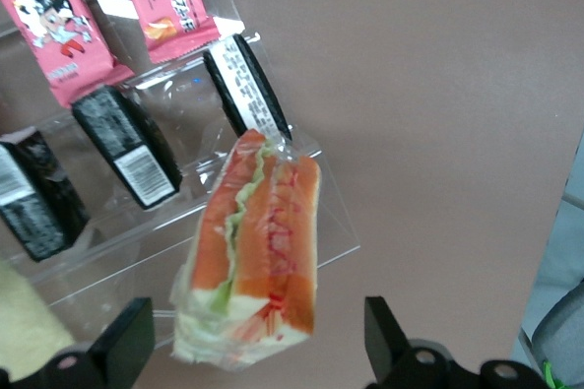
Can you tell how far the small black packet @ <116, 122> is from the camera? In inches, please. 8.4 inches
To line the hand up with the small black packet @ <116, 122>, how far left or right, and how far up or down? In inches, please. 3.4 inches left and 2.9 inches up
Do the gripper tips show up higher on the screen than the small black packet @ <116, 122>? no
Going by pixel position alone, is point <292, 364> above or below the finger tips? below
